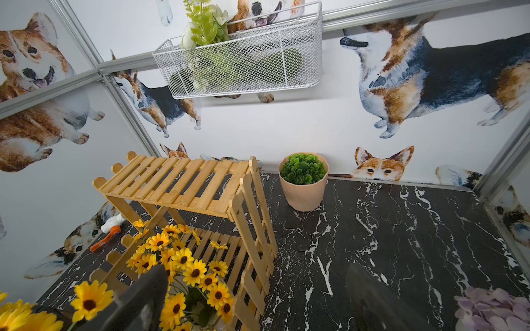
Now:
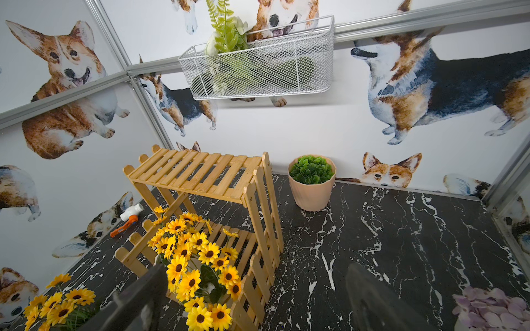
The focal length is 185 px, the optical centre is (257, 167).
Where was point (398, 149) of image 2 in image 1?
[390, 142]
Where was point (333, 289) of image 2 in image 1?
[330, 294]
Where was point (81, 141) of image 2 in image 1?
[50, 150]
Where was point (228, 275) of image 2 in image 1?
[217, 294]
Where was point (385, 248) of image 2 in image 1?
[382, 247]
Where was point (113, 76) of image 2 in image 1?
[82, 75]
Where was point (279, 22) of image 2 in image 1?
[262, 10]
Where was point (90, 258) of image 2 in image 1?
[69, 277]
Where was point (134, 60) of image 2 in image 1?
[105, 56]
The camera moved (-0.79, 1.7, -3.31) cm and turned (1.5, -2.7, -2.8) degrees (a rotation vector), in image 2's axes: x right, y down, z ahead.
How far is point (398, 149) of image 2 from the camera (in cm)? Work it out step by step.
Same point in image 1: (390, 142)
Lens distortion: small
Without the rotation = (390, 142) rotated by (-1.5, 2.7, 2.8) degrees = (404, 153)
Disparity in x = 404 − 398 = 6 px, too small to triangulate
Depth ≈ 54.6 cm
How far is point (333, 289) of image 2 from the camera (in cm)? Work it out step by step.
Same point in image 1: (330, 294)
Lens distortion: small, but non-square pixels can throw off triangulation
Depth ≈ 41.1 cm
